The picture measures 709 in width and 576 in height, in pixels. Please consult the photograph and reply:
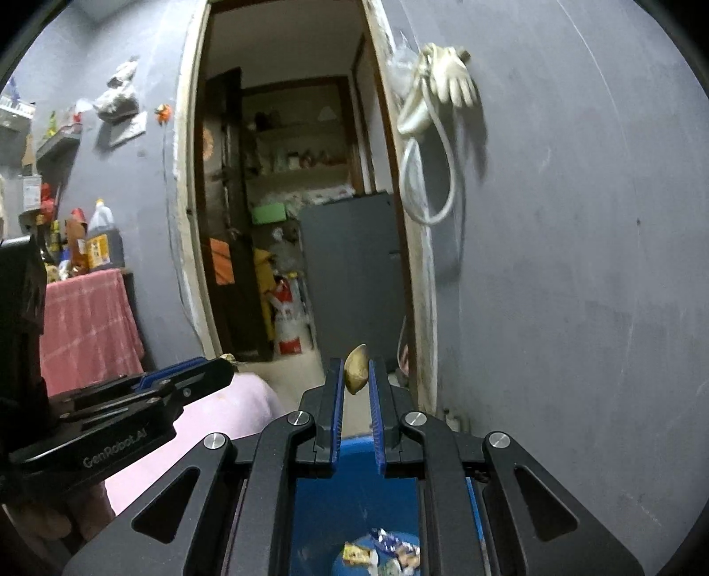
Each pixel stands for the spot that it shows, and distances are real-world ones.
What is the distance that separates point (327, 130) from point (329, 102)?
0.889ft

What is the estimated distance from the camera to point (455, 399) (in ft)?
3.02

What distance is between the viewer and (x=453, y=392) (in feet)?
3.00

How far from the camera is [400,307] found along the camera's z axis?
1233 mm

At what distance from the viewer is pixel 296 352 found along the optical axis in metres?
1.70

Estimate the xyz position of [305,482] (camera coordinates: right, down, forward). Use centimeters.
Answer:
(-6.6, 26.4, 31.6)

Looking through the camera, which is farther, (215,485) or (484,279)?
(484,279)

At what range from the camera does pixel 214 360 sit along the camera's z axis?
0.14 metres

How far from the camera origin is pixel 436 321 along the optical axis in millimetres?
852

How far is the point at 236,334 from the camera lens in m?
1.58

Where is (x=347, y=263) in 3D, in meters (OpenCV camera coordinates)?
(-0.019, -0.137, 1.148)

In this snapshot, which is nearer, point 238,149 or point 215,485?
point 215,485

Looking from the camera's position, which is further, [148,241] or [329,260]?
[329,260]

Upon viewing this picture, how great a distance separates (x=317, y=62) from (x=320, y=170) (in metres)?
0.92

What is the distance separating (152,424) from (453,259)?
85.2 centimetres

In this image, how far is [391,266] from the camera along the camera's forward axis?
1.19m

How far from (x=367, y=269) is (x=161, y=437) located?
3.672 feet

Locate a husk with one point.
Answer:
(356, 369)
